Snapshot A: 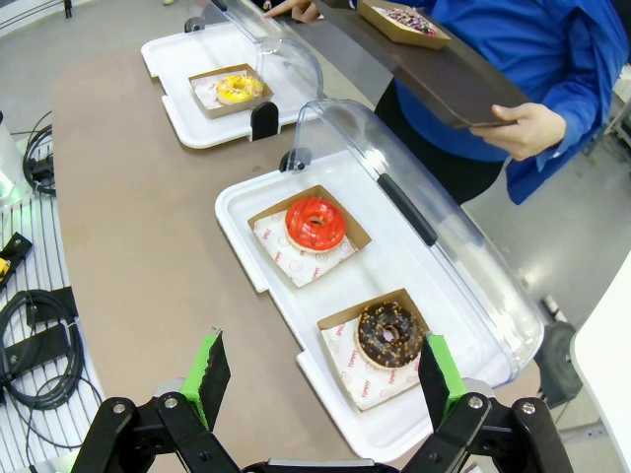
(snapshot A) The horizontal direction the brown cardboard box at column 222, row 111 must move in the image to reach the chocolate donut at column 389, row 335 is right.
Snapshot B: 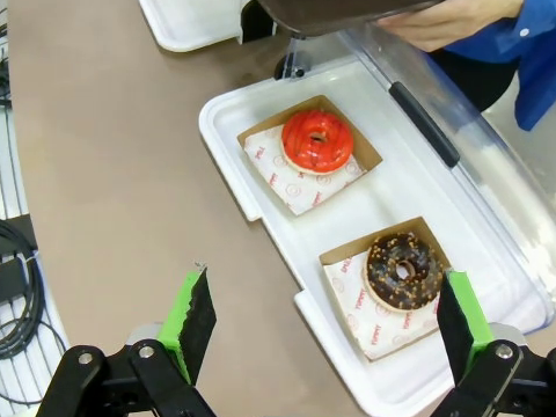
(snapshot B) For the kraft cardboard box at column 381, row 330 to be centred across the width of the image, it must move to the left.
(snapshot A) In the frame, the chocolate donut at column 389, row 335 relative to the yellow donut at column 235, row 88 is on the right.
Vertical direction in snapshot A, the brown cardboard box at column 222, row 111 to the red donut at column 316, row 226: down.
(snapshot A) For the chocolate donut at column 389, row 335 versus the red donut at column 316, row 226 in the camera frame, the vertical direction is down.
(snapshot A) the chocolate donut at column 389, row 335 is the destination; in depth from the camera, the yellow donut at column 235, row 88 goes closer
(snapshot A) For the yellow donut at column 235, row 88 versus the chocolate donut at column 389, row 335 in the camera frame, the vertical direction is up.
